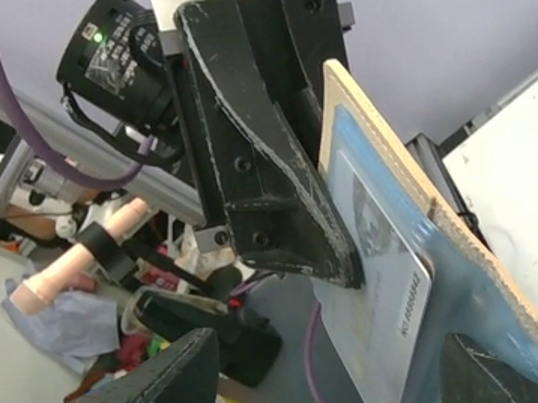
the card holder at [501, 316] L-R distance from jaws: Right: 3.9 centimetres.
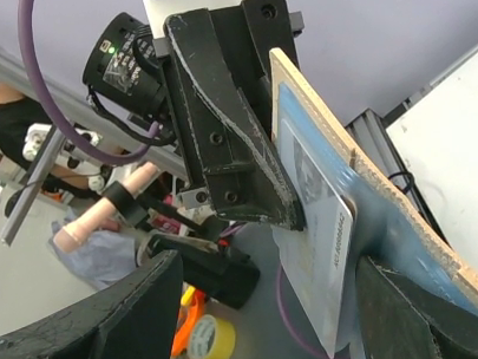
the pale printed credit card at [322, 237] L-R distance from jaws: Right: 1.8 centimetres.
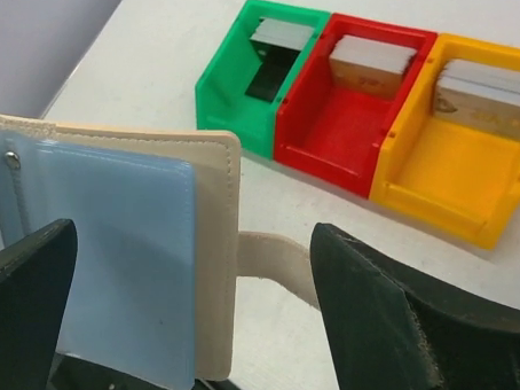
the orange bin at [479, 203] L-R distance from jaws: Right: 28.3 centimetres.
